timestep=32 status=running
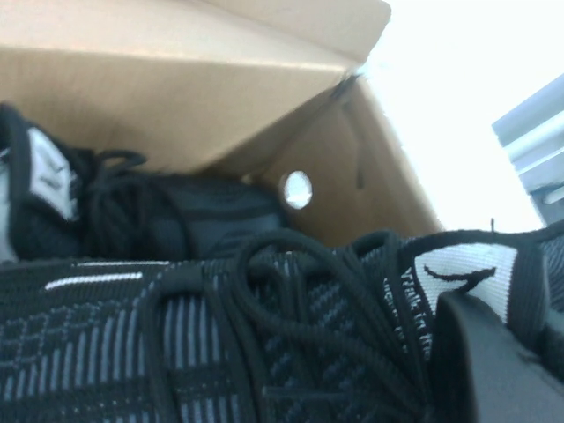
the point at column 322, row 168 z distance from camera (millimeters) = 338
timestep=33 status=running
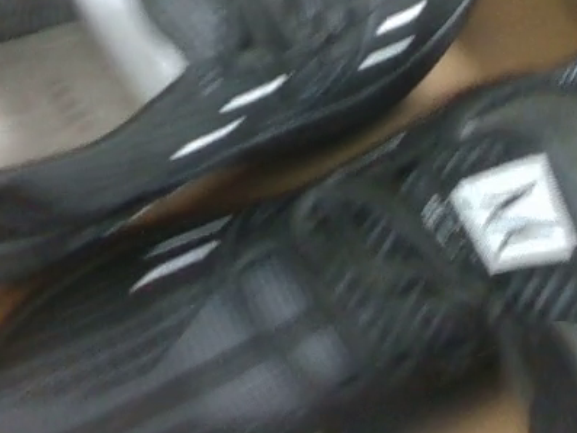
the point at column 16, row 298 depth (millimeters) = 278
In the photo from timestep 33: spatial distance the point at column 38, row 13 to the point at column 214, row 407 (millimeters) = 135
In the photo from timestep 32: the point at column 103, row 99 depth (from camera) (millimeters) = 234
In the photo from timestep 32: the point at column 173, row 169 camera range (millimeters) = 321
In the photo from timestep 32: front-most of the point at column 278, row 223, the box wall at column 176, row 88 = box wall at column 176, row 88
